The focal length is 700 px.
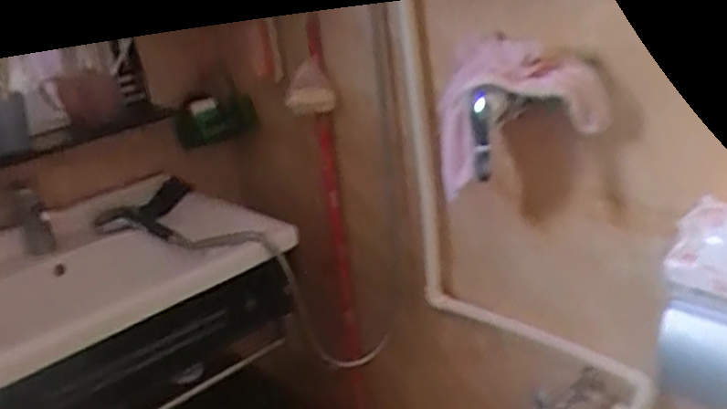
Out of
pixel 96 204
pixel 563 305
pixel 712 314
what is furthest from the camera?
pixel 96 204

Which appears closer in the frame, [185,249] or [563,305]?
[563,305]

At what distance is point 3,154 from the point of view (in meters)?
1.070

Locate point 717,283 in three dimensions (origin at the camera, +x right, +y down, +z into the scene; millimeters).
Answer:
(355, 79, 702)

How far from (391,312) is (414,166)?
0.316 m

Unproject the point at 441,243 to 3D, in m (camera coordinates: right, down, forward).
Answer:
(0.118, 0.058, 1.053)

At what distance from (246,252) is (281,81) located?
0.936ft

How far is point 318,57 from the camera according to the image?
1029 mm

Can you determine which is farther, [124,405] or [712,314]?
[124,405]

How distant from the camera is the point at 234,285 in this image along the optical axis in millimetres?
1063

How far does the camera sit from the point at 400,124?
3.355 ft

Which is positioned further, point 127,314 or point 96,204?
point 96,204

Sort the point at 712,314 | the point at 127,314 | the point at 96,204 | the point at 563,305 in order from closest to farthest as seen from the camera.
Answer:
the point at 712,314
the point at 127,314
the point at 563,305
the point at 96,204

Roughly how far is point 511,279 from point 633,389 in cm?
23.5

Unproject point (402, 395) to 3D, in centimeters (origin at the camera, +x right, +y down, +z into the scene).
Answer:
(7.5, 37.0, 135.3)

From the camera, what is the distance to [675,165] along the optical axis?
0.817 metres

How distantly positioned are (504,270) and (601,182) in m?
0.257

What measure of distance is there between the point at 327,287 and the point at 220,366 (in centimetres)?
22.0

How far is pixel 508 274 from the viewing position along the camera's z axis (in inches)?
42.09

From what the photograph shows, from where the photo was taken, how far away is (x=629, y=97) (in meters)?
0.771

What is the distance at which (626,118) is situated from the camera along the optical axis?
2.568 ft

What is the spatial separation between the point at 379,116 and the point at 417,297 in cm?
33.4

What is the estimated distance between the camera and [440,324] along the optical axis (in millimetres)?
1195
